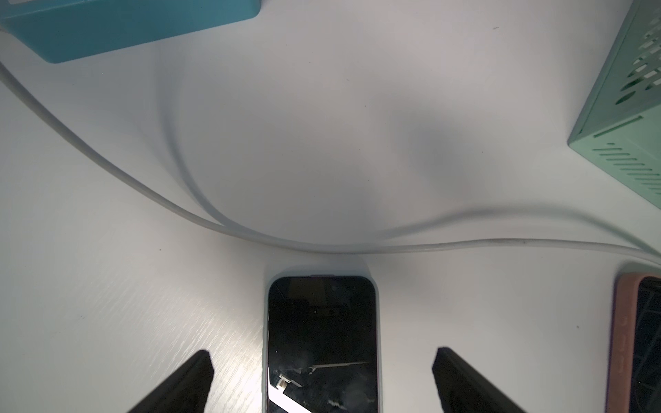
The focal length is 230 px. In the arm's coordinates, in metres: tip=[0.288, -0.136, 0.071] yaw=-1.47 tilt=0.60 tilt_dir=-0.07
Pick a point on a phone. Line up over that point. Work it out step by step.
Phone: pixel (322, 334)
Going straight down, the gripper lands at: (314, 314)
Error right in the image ≈ 0.006 m
Error up in the image ≈ -0.012 m
Image right, in the arm's axes = (cos(yaw), sin(yaw)) = (cos(-1.47), sin(-1.47)) = (0.101, -0.995)
Image up, in the arm's axes = (-sin(yaw), cos(yaw)) = (0.995, 0.101)
Move = error right · image right + error up · image up = 0.006 · (0.101, -0.995) + (-0.012) · (0.995, 0.101) = (-0.011, -0.007) m
Goal = tip + move = (0.288, -0.136) + (-0.011, -0.007) = (0.277, -0.143) m
Length of the move = √((-0.011)² + (-0.007)²) = 0.013 m
Already lined up (within 0.02 m)? 0.013 < 0.02, so yes
